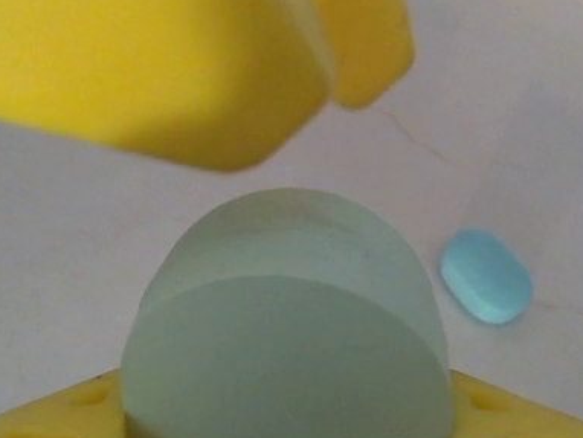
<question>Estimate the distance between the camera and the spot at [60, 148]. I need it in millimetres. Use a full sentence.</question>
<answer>Measured from the camera, the spot at [60, 148] is 415 millimetres away.</answer>
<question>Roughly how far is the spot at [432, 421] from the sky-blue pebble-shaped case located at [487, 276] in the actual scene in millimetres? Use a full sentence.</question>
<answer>A straight line from the spot at [432, 421] to the sky-blue pebble-shaped case located at [487, 276] would be 306 millimetres long.</answer>
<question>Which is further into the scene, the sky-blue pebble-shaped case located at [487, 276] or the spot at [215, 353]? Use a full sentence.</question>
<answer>Out of the sky-blue pebble-shaped case located at [487, 276] and the spot at [215, 353], the one further from the camera is the sky-blue pebble-shaped case located at [487, 276].</answer>
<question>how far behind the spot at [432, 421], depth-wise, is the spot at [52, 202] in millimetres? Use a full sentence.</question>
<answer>Taking the spot at [432, 421] as the reference, the spot at [52, 202] is farther away by 316 millimetres.</answer>
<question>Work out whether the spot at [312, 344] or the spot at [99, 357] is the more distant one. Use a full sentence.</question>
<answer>Between the spot at [312, 344] and the spot at [99, 357], the more distant from the lens is the spot at [99, 357].</answer>
